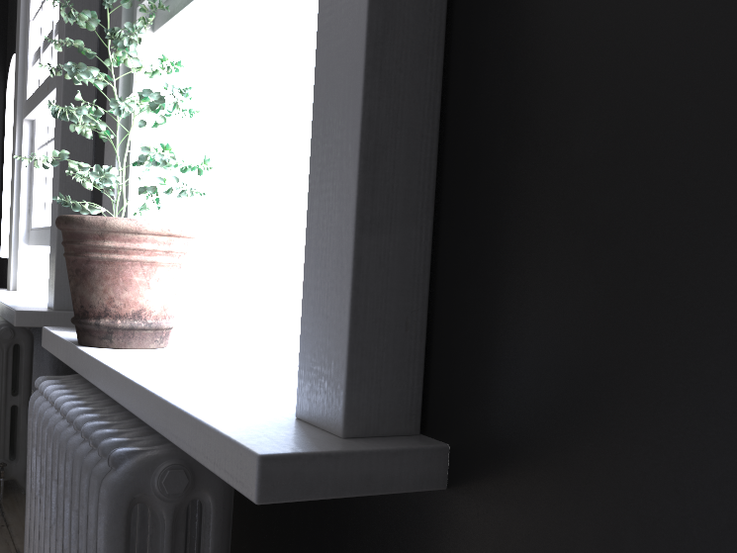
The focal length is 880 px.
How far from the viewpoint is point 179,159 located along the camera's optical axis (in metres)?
2.86

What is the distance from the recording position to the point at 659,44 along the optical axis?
95 cm

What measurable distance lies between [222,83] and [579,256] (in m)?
2.10

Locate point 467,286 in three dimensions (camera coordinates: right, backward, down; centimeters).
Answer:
(14, -126, 1)

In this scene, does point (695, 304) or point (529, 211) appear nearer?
point (695, 304)

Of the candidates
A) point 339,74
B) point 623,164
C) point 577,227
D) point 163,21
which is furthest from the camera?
point 163,21

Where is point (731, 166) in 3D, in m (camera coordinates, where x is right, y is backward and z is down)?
(0.36, -0.86, -0.11)

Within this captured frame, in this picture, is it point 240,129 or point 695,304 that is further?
point 240,129

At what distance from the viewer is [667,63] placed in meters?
0.94

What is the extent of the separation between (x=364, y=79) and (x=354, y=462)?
54cm

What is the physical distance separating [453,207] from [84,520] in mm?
972

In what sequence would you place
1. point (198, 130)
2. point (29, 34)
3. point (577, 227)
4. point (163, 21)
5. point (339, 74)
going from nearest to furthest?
point (577, 227) < point (339, 74) < point (163, 21) < point (198, 130) < point (29, 34)

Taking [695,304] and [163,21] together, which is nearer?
[695,304]

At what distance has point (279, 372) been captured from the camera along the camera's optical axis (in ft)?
6.66

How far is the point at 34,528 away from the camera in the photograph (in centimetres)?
224

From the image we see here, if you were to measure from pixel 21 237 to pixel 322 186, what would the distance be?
426cm

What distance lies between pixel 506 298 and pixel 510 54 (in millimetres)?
328

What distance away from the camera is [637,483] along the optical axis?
0.94m

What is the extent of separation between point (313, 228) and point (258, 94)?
1.69 meters

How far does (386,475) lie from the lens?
123 centimetres

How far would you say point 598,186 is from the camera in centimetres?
102

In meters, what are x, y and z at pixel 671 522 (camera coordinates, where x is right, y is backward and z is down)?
(0.32, -0.90, 0.26)

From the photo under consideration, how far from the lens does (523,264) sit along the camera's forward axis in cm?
114
